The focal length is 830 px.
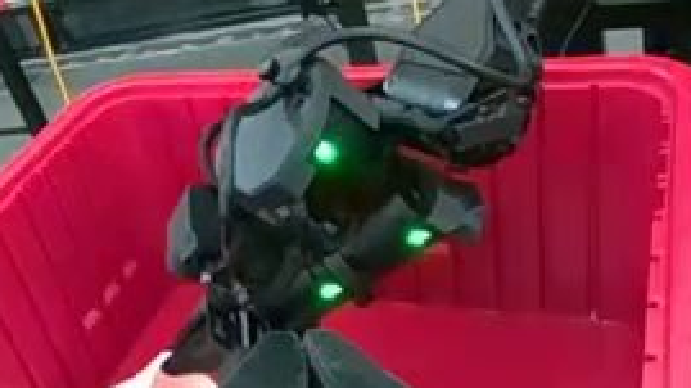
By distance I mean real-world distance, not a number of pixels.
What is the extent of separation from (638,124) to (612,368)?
17.1cm

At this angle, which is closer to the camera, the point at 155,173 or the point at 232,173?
the point at 232,173

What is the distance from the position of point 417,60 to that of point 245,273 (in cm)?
14.7

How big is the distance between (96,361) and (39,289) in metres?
0.09

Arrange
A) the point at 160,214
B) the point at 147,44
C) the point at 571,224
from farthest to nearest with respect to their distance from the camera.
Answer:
the point at 147,44 > the point at 160,214 > the point at 571,224

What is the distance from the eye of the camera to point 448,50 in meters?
0.44

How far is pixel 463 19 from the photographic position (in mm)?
459

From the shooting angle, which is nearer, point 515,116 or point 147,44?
point 515,116

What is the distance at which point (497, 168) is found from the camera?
1.966 ft

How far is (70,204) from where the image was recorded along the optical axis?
0.62m

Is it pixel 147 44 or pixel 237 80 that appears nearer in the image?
pixel 237 80

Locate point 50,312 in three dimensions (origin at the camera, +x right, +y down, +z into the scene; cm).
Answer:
(-22.3, 8.9, 60.1)

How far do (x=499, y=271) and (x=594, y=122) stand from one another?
0.14 metres

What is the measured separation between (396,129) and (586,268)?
24.3cm

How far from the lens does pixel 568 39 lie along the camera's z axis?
1.07 metres

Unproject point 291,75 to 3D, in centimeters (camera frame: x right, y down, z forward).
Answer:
(-2.9, -6.0, 42.9)

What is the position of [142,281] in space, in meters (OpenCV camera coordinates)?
(-0.179, 0.077, 0.713)

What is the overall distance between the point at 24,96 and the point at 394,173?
3053mm

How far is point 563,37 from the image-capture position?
1.07 m

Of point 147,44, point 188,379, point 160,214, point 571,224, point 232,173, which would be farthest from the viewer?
point 147,44

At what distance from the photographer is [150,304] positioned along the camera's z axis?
721 mm

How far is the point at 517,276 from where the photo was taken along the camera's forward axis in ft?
2.11

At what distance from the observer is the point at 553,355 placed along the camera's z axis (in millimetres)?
617
